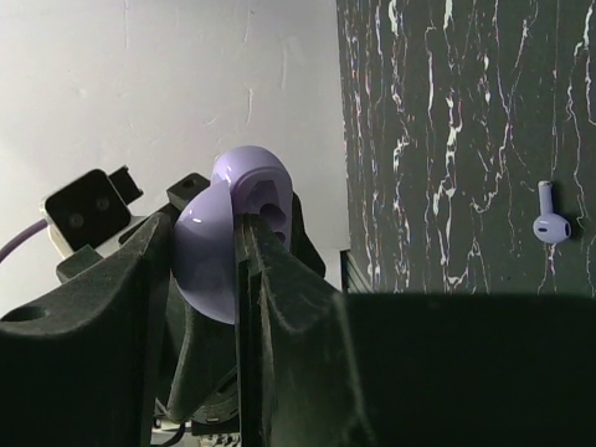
[request] Where does the purple earbud near x=550, y=229 sit, left or right, with respect to the gripper?
[reply] right
